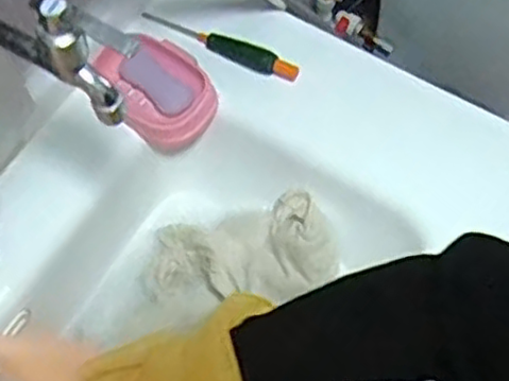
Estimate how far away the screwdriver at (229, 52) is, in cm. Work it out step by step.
Edge pixels: (144, 12), (295, 80)
True size parallel to the image plane ≈ 18.0 cm
Size in the image = √((295 - 144)² + (80 - 12)²) = 166 px
Focal length ≈ 730 px
Depth = focal length · true size / size in the image = 730 · 18.0 / 166 = 79.2 cm
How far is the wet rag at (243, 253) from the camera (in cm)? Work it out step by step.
Edge pixels: (147, 285), (333, 233)
True size parallel to the image plane ≈ 21.4 cm
Size in the image = √((333 - 147)² + (285 - 233)²) = 193 px
Depth = focal length · true size / size in the image = 730 · 21.4 / 193 = 80.9 cm
